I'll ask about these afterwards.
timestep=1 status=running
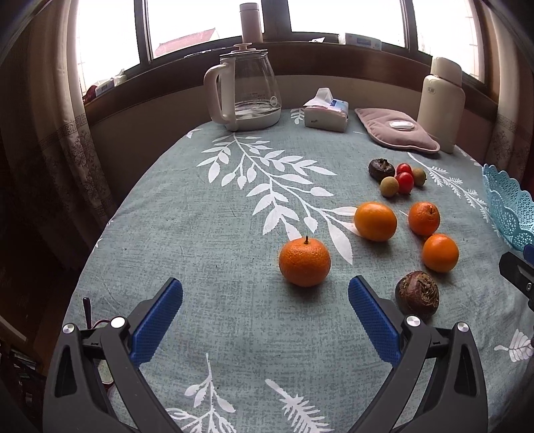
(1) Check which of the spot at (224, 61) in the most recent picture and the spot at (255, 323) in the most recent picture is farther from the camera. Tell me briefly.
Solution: It's the spot at (224, 61) in the most recent picture.
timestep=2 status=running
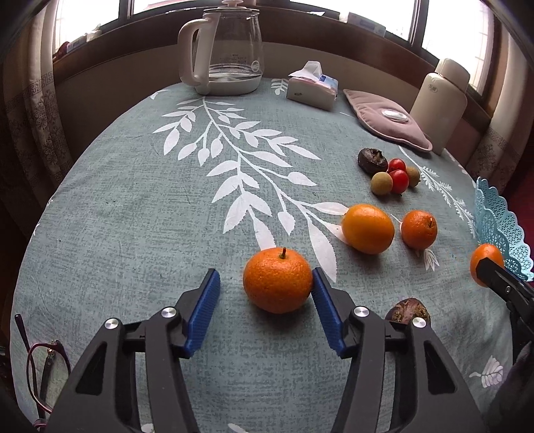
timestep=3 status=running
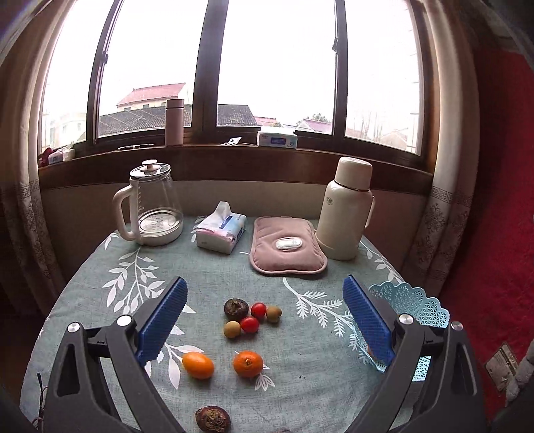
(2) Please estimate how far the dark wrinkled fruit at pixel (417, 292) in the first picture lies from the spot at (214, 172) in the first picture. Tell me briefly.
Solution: It's about 28.7 cm.
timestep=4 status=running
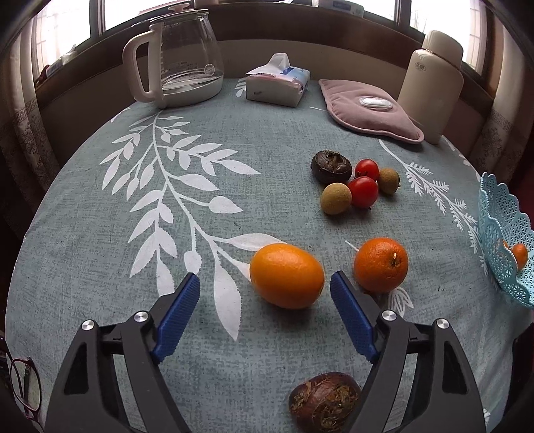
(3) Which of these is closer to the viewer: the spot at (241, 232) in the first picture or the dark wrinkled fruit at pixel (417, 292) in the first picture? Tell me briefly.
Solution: Going with the dark wrinkled fruit at pixel (417, 292) in the first picture.
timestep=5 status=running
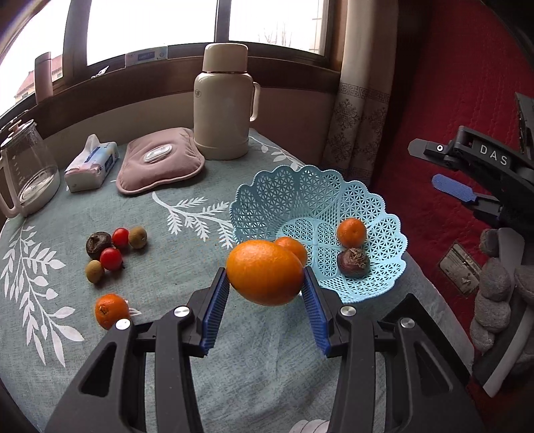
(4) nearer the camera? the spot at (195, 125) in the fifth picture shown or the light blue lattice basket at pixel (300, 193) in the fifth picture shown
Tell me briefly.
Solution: Closer: the light blue lattice basket at pixel (300, 193) in the fifth picture shown
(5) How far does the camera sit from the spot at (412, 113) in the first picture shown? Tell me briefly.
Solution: Close to 52.6 cm.
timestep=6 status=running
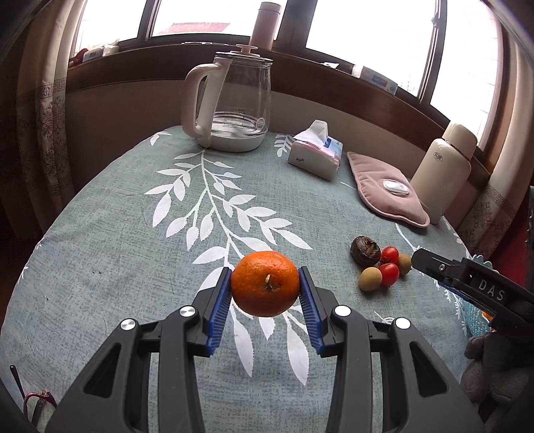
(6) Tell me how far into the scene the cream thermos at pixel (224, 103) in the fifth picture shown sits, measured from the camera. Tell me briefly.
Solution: Estimated at 34.1 cm.
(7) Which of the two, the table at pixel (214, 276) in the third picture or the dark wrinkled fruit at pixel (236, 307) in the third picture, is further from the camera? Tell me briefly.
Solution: My answer is the table.
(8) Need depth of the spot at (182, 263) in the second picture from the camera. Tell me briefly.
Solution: Somewhere near 12.9 cm.
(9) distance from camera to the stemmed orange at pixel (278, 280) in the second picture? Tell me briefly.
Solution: Around 10.1 cm.
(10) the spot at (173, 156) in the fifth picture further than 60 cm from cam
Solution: No
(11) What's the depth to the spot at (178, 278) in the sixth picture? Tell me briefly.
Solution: It's 16.4 cm away.
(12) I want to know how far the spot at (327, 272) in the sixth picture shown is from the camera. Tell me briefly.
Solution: 21.0 cm.
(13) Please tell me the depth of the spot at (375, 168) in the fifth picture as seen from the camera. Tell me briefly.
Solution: Depth: 94.4 cm.
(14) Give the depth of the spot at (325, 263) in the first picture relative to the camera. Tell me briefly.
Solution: That's 14.6 cm.
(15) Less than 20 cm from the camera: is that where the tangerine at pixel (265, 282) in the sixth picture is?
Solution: Yes
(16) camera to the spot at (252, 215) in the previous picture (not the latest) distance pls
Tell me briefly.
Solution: About 26.1 cm.
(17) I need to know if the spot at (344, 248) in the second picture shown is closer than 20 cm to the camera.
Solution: Yes
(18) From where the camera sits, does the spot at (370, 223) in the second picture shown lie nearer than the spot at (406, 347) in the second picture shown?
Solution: No
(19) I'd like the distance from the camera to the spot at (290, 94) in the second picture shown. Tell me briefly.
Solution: Maybe 34.4 cm.
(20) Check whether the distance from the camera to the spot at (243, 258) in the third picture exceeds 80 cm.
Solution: No
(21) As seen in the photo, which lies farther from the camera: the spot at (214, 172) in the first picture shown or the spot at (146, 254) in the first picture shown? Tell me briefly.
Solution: The spot at (214, 172) in the first picture shown.
